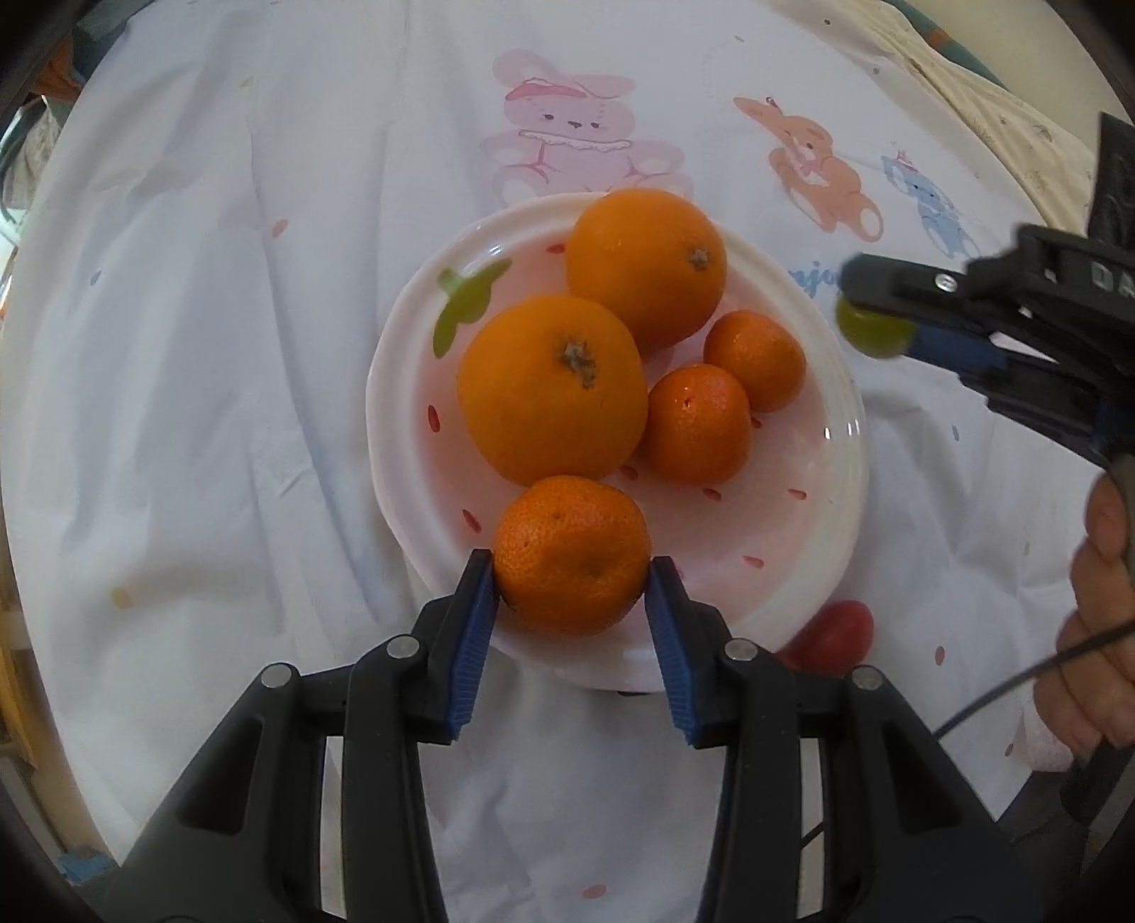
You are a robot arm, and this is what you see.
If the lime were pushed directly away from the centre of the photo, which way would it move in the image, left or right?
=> Right.
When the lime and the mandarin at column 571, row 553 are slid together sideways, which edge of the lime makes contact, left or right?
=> Left.
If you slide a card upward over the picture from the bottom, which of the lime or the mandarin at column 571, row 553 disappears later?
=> The lime.
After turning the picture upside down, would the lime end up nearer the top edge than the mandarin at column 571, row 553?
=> No.
